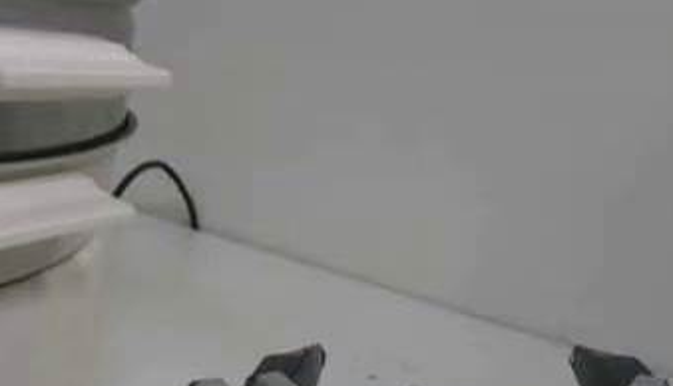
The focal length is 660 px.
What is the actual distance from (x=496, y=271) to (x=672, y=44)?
22.5 cm

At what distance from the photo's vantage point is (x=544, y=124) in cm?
51.0

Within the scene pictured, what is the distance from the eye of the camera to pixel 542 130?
511 millimetres

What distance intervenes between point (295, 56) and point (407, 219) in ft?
0.57

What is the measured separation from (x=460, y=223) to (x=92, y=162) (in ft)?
1.06

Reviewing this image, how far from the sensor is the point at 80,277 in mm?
346

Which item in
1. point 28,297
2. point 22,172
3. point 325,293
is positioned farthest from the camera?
point 325,293

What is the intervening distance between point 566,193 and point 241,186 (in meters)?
0.30

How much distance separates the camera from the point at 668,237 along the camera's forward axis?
0.48 m

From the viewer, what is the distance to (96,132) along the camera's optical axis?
327 millimetres

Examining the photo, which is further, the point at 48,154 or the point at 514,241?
the point at 514,241

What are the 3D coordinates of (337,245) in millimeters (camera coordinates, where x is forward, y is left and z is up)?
(610, -3, -49)

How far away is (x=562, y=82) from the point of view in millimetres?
498

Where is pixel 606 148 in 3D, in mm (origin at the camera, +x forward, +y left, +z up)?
(492, -210, 35)

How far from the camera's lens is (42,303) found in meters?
0.32

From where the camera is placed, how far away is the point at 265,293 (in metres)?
0.55

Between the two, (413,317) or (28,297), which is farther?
(413,317)

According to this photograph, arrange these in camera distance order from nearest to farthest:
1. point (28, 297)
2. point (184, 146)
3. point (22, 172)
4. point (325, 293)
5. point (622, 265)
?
point (22, 172) < point (28, 297) < point (622, 265) < point (325, 293) < point (184, 146)

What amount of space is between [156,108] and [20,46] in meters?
0.43

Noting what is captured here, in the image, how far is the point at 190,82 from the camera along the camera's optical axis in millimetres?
648

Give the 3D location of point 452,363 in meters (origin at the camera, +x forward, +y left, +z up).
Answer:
(0.475, -0.086, -0.125)

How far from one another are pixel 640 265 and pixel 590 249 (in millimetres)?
40

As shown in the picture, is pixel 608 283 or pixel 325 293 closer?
pixel 608 283
